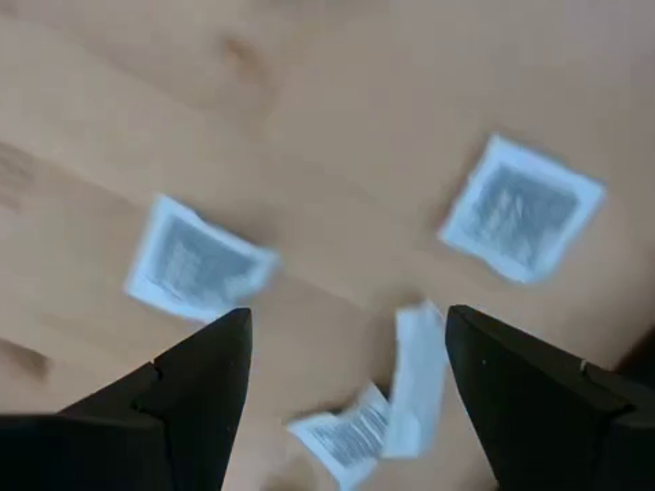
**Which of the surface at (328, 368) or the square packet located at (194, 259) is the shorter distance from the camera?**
square packet located at (194, 259)

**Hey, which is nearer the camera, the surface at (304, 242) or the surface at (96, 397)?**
surface at (96, 397)

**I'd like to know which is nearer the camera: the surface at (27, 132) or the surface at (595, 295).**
surface at (27, 132)

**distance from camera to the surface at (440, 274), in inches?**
8.2

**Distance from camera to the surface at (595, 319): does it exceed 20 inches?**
nope

